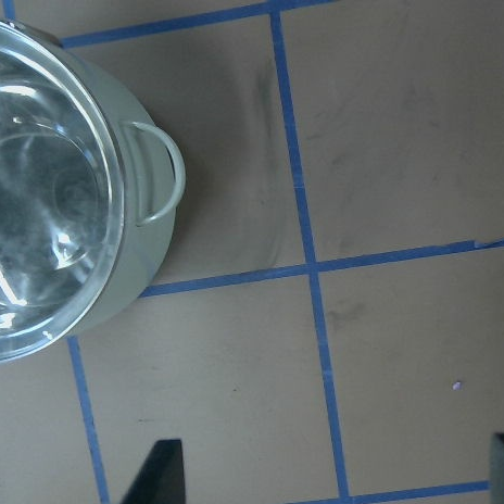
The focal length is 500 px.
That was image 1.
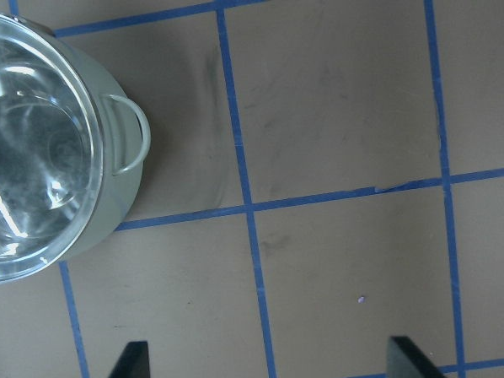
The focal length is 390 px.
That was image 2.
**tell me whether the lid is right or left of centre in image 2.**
left

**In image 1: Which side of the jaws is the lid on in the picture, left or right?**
left

